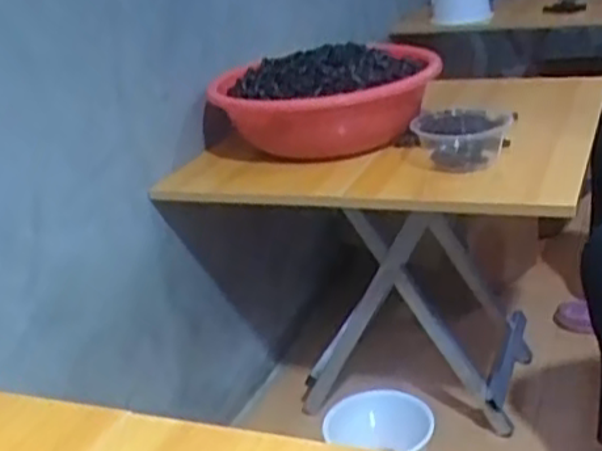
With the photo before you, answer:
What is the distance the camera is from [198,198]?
123.9 centimetres

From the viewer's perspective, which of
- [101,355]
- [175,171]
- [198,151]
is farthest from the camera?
[198,151]

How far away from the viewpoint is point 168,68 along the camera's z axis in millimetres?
1169

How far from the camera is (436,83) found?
57.10 inches

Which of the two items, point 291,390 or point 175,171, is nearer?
point 175,171

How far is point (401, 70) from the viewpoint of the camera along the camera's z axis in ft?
4.043

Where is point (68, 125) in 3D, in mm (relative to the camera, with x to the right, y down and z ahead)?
(-293, -127, 1005)

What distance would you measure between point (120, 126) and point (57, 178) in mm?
135

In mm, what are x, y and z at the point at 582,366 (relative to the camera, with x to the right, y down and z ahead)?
(531, 265, 1486)

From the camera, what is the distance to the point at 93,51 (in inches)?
39.57

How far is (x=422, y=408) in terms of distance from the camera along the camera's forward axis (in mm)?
1264

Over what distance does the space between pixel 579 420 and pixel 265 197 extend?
0.676 meters

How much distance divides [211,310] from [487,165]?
54.8 cm

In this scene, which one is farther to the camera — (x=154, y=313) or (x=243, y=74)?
(x=243, y=74)

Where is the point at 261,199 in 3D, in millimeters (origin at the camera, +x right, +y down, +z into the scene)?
(-60, -39, 1210)

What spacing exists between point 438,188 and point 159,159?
16.71 inches

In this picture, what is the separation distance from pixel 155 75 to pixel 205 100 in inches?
5.48

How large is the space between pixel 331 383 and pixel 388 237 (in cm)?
38.1

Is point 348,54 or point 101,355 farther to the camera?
point 348,54

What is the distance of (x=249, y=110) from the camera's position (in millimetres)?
1212

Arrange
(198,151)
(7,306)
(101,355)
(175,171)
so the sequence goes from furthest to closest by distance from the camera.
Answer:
(198,151) → (175,171) → (101,355) → (7,306)

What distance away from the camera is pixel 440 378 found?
156.0cm

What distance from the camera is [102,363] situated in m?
1.125
